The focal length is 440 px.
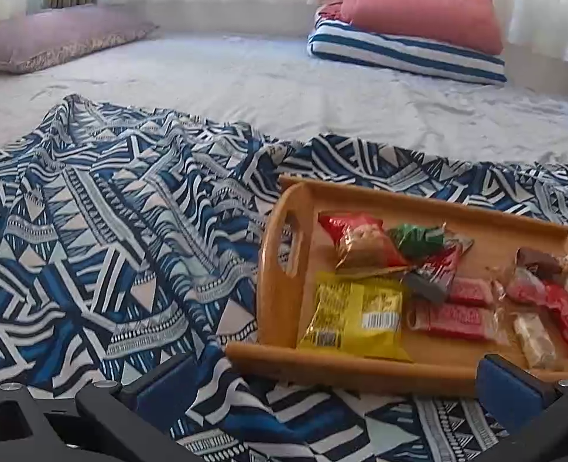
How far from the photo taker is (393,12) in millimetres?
1232

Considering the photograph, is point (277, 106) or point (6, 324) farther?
point (277, 106)

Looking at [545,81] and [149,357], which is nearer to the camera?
[149,357]

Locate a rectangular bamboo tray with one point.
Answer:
(279, 257)

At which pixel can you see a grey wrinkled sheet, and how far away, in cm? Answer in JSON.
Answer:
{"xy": [284, 80], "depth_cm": 96.9}

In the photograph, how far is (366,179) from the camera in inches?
21.27

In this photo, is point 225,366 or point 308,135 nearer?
point 225,366

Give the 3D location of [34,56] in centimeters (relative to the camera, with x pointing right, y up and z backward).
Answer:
(-72.9, 49.7, -103.3)

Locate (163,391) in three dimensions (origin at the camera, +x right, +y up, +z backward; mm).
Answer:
(-34, -43, -111)

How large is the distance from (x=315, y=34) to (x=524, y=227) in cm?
101.6

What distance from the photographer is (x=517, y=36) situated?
1.455 meters

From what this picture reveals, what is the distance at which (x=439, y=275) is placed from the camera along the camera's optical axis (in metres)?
0.341

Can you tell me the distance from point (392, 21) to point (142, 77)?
2.591ft

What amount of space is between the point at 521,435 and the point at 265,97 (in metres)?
0.829

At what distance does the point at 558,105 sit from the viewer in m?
1.168

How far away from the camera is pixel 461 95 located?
1.076 m

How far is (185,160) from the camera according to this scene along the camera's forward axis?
484 millimetres

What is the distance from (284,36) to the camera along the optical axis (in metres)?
1.588

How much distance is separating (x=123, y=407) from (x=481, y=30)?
148.2cm
